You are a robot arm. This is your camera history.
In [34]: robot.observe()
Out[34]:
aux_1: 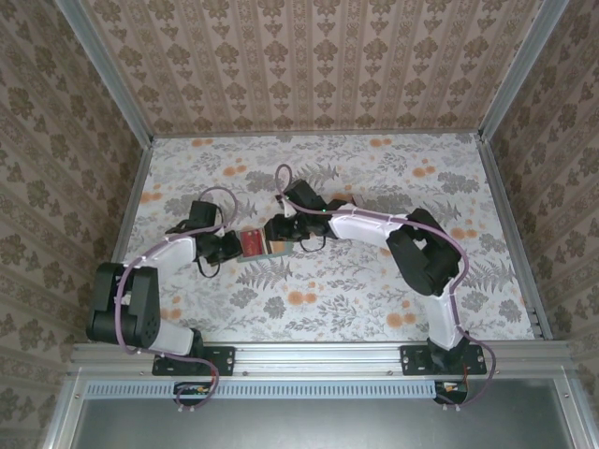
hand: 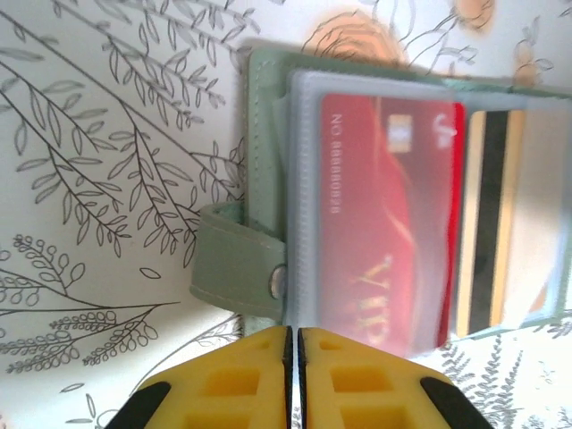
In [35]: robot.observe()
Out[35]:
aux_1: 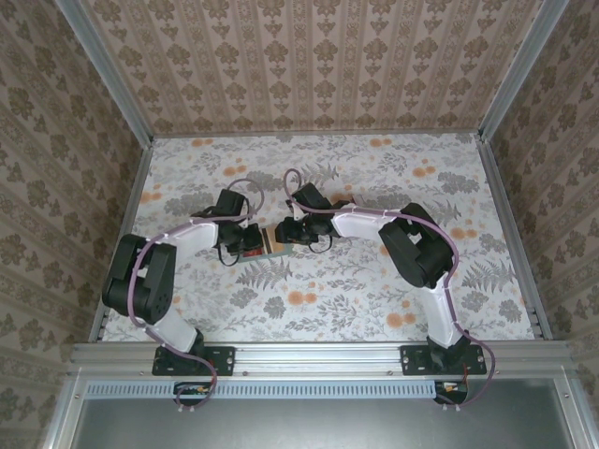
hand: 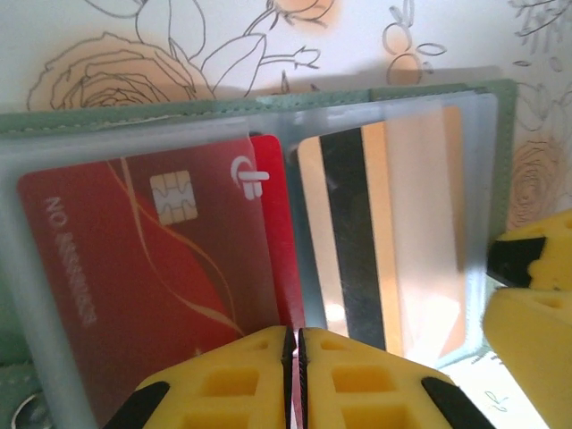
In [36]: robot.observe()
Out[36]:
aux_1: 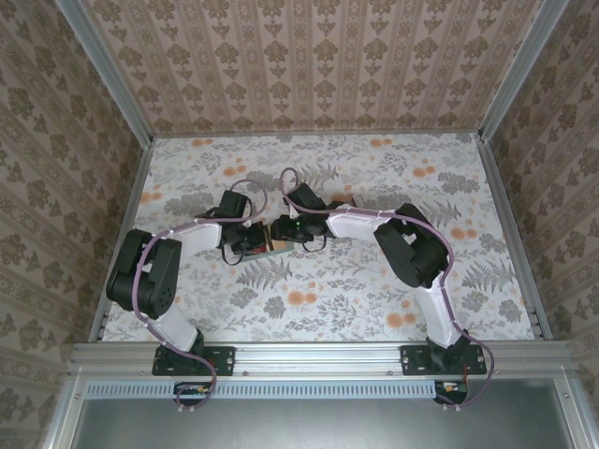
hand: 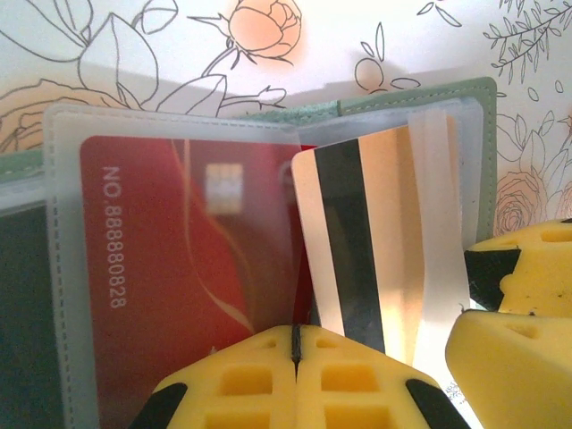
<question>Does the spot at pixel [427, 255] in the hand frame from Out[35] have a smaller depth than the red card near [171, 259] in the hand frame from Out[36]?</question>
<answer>No</answer>
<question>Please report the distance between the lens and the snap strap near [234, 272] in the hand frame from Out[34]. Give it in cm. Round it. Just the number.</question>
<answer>9</answer>
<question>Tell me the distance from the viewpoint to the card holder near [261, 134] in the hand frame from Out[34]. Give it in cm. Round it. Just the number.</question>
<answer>10</answer>
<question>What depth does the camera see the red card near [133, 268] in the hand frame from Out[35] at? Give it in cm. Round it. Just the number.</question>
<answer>7</answer>
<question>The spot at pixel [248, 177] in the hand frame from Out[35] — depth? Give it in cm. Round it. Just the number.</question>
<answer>8</answer>
